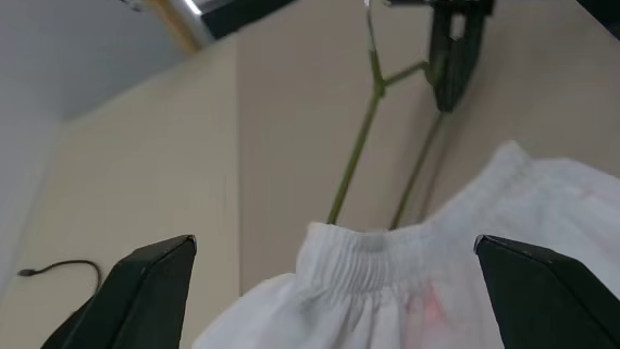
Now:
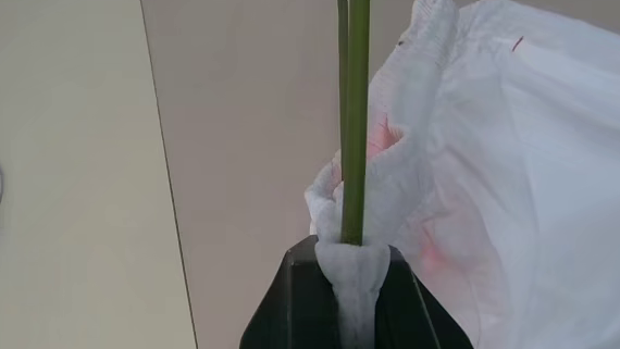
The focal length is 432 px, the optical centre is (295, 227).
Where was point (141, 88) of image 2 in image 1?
[234, 224]
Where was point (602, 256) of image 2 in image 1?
out of view
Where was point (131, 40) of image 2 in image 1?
[231, 186]
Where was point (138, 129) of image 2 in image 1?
[225, 258]
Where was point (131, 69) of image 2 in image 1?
[227, 208]
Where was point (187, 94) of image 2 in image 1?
[270, 233]
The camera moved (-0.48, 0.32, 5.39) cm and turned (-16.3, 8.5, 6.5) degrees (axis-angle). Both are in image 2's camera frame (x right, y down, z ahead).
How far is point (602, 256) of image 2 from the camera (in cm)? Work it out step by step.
In image 1: out of view, so can't triangulate
Depth ≈ 21.4 cm
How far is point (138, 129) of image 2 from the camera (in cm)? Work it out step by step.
In image 1: (225, 258)
Lens distortion: small
Corrected for the turn = (225, 258) rotated by (16.3, -8.5, -6.5) degrees = (152, 145)
Shift in y = 145 − 129 = 16 px
Pixels from centre = 145 − 227 = -82 px
Depth = (focal length × move down − pixels from centre × move ahead) ÷ shift = (432 × 0.32 − (-82) × 5.39) ÷ 16 = (138.24 − (-441.98)) ÷ 16 = 580.22 ÷ 16 = 36.3 cm
